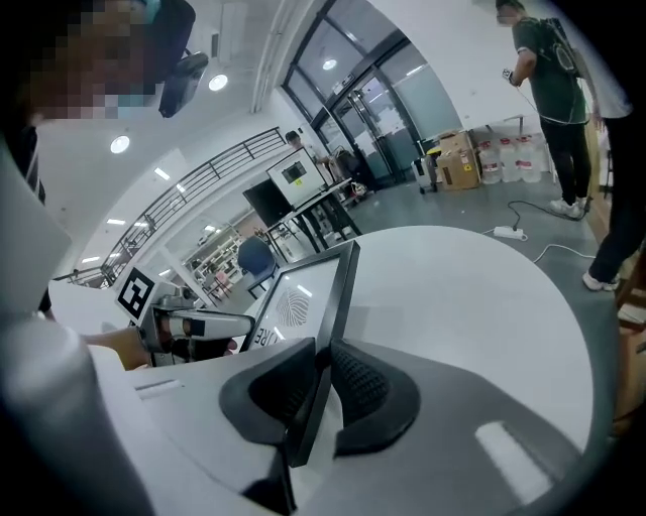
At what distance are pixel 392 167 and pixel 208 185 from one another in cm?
545.8

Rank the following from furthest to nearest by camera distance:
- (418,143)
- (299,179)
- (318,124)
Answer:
(318,124) > (418,143) > (299,179)

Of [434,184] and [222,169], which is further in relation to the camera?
[222,169]

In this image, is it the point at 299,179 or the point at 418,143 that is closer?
the point at 299,179

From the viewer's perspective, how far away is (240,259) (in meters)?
1.855

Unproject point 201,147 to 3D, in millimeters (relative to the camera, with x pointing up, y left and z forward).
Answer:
(3806, 3894, 3535)

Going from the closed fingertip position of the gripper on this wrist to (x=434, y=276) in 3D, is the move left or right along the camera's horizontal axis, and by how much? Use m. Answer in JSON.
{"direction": "right", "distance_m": 0.203}

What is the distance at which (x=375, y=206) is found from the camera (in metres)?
3.033

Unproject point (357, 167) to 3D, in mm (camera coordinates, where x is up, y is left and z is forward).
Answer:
(2627, -993, 3728)

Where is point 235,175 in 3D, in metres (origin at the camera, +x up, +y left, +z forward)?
(2.812, 2.707, 4.131)

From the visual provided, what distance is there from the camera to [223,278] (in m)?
4.246

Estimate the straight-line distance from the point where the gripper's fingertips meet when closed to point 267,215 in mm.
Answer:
1803

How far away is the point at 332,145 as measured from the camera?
394.9 centimetres

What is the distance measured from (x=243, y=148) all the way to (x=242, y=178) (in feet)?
4.016

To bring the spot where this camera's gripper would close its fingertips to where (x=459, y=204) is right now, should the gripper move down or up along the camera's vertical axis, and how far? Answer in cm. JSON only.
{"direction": "up", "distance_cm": 79.7}

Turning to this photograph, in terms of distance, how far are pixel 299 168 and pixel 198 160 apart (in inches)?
197.18

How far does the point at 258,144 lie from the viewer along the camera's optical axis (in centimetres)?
441.9

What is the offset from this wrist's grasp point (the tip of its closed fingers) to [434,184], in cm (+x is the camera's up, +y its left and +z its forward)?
(135.9, -186.4, 192.5)

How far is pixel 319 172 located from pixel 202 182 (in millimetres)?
4848

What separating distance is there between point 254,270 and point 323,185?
51.22 inches

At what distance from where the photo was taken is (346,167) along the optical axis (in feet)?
11.771

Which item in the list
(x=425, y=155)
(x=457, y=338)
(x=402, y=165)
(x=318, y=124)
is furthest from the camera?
(x=318, y=124)

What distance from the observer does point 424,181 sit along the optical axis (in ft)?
6.796

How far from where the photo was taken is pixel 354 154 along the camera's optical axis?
144.01 inches

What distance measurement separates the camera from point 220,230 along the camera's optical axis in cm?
441.0

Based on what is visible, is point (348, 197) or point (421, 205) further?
point (348, 197)

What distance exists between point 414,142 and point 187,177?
6337 mm
